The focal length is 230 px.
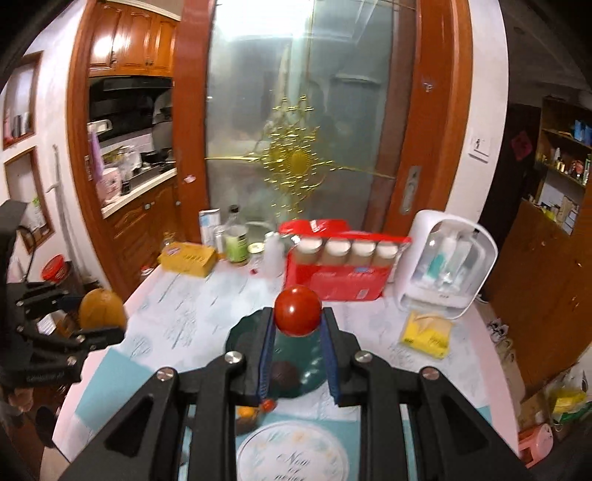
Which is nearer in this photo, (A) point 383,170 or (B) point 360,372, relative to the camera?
(B) point 360,372

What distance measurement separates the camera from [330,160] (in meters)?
0.612

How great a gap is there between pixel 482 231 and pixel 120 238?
1.768 metres

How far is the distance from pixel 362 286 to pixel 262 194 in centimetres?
41.5

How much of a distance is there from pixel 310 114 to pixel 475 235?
1.890 feet

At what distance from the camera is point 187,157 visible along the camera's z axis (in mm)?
627

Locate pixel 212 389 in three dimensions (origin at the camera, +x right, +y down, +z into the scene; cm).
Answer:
(-2.8, 4.4, 6.1)

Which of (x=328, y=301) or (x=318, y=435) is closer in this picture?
(x=318, y=435)

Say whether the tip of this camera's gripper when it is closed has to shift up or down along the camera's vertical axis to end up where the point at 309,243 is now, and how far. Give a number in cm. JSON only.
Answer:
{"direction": "up", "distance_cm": 6.1}

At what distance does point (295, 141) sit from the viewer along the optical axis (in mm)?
590

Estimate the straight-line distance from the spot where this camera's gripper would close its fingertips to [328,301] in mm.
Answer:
508

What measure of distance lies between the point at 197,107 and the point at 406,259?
0.756 m

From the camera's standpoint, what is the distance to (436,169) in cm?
53.4

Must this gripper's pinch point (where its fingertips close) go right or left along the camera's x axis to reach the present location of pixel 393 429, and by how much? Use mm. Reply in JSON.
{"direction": "right", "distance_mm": 26}

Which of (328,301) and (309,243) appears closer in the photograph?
(309,243)

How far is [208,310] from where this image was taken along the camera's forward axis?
555 millimetres

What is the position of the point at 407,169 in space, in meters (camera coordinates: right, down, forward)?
(0.323, -0.248, 0.571)

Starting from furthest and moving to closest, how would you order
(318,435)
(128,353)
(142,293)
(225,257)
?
(225,257) → (142,293) → (128,353) → (318,435)

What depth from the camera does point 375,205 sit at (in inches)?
26.43

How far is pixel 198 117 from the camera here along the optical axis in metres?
0.552

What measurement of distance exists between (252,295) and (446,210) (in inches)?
25.25

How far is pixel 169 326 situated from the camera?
492 millimetres

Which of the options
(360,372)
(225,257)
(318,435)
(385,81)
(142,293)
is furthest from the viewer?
(225,257)

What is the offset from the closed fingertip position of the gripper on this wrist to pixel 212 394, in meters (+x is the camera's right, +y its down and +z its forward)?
(-0.028, 0.008, -0.070)

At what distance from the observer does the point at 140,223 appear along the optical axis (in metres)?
1.321

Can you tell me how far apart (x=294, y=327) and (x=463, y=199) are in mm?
723

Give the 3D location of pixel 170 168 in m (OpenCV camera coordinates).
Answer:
(-1.116, -0.753, 1.660)
